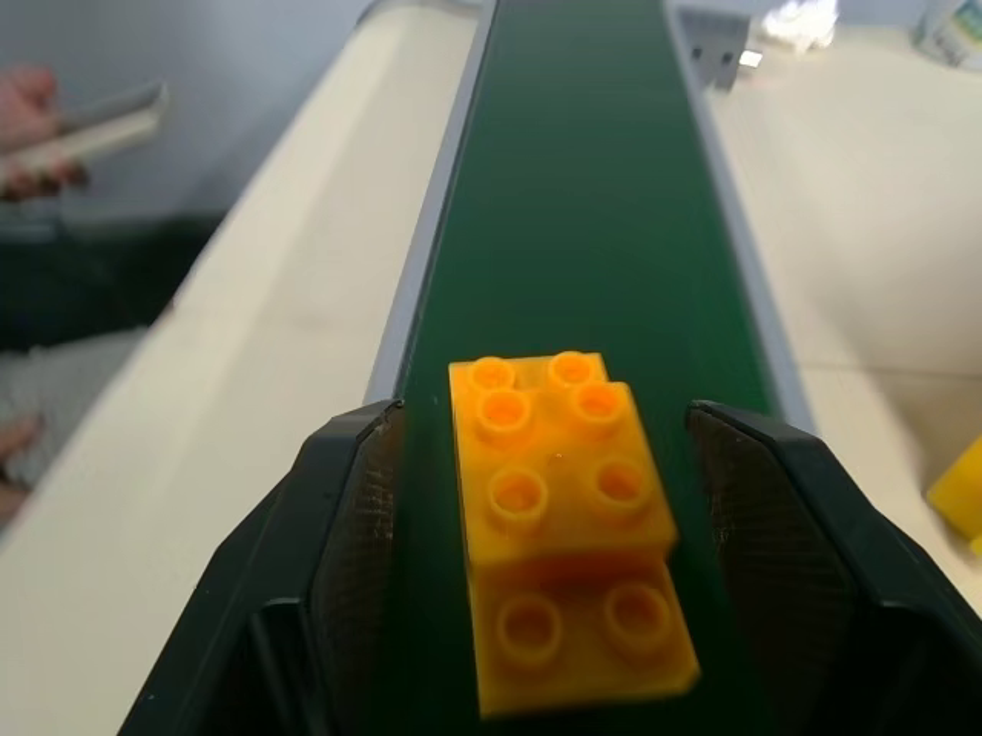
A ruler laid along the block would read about 5.7 centimetres.
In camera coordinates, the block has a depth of 8.8 centimetres.
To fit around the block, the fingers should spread 2.9 centimetres.
